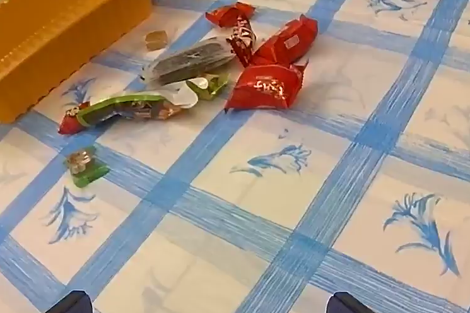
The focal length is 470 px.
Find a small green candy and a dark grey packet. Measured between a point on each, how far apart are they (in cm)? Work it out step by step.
Small green candy: pixel (84, 164), depth ~ 37.9 cm
Dark grey packet: pixel (189, 62), depth ~ 40.4 cm
Difference in the image plane ~ 12.5 cm
Depth difference = 40.4 - 37.9 = 2.5 cm
Total distance = sqrt(difference in the image plane**2 + depth difference**2) = sqrt(12.5**2 + 2.5**2) = 12.7 cm
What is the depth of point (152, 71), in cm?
41.4
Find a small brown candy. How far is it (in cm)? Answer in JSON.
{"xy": [155, 39], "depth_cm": 47.9}
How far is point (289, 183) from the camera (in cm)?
32.3
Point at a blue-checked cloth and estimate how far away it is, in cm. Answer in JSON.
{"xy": [306, 192], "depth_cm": 31.5}
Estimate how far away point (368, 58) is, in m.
0.38
